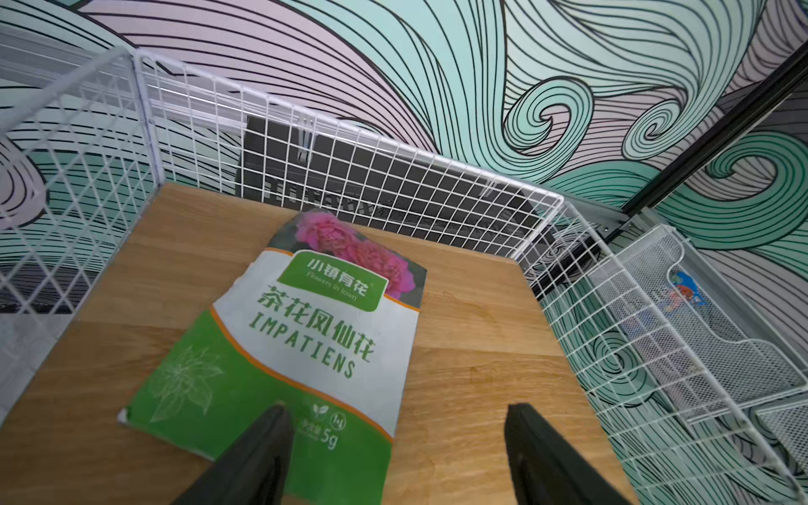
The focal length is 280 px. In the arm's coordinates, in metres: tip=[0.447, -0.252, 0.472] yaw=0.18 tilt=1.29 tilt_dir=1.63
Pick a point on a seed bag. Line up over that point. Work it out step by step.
Seed bag: pixel (304, 339)
Spot straight below the gripper: (362, 452)
Offset right in the picture ≈ -0.035 m
Offset up in the picture ≈ 0.042 m
Picture right, in the arm's axes = (cos(yaw), sin(yaw)) = (cos(0.18), sin(0.18)) = (0.984, 0.179)
Picture up, in the arm's axes = (-sin(yaw), cos(yaw)) = (-0.179, 0.984)
Move = offset right × picture right + offset up × picture up = -0.035 × (0.984, 0.179) + 0.042 × (-0.179, 0.984) = (-0.042, 0.035) m
Goal = tip + move = (0.447, -0.252) + (-0.042, 0.035) = (0.405, -0.217) m
Distance to move = √((-0.042)² + 0.035²) = 0.055 m
Lined up before the move (within 0.02 m)? 0.055 ≥ 0.02, so no
